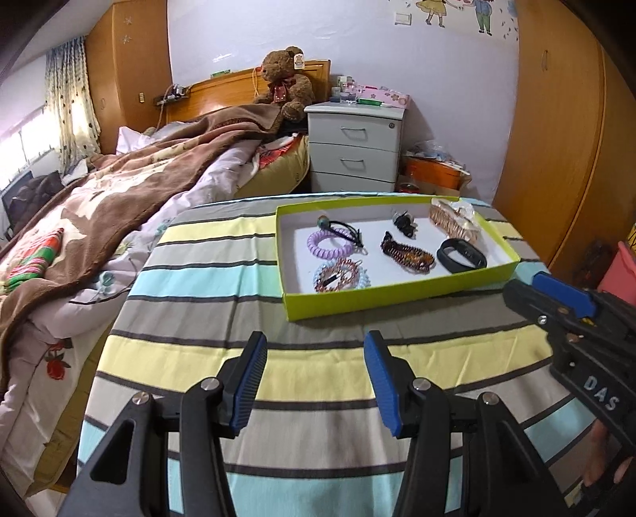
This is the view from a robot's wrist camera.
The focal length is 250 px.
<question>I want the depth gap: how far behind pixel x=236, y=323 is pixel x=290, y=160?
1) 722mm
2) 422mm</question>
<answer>1</answer>
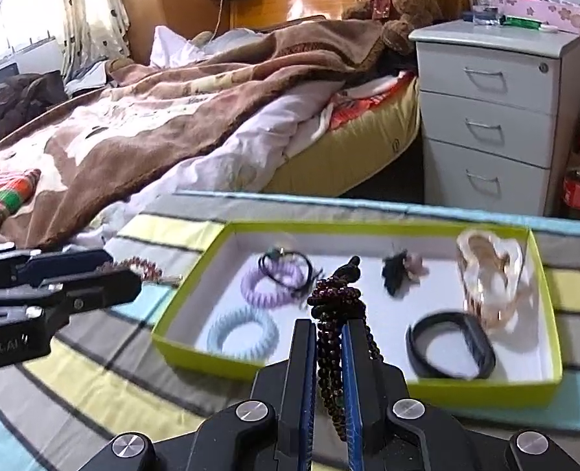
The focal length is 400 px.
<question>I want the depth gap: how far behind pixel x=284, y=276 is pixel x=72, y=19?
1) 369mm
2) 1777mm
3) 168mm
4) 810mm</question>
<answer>2</answer>
